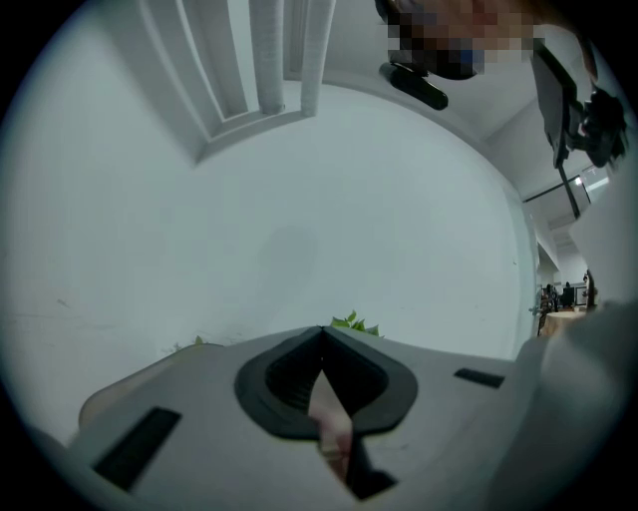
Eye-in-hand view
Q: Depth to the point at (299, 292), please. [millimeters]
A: It's roughly 504 millimeters from the lens.
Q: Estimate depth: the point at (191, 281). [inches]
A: That's 17.8 inches.
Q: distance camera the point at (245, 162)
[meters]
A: The depth is 0.553 meters.
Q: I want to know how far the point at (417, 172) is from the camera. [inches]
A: About 26.5 inches.
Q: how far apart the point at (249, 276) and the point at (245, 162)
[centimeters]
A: They're about 49.0 centimeters apart.
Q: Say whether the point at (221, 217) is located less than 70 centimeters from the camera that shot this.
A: Yes
